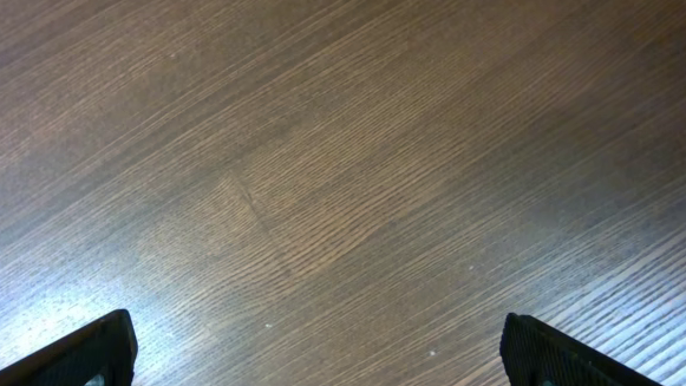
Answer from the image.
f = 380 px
### Using depth, how far is the point at (475, 20) from the point at (549, 239)? [m]
0.174

### Say the depth of the point at (549, 239). [m]
0.280

### Tell me the distance between the point at (521, 265) and the point at (595, 244). [m]
0.055

### How far is the point at (67, 148) from where the picture was taken? [m]
0.296

### Compute the norm of the vector from the point at (67, 148) to the point at (642, 120). [m]
0.441

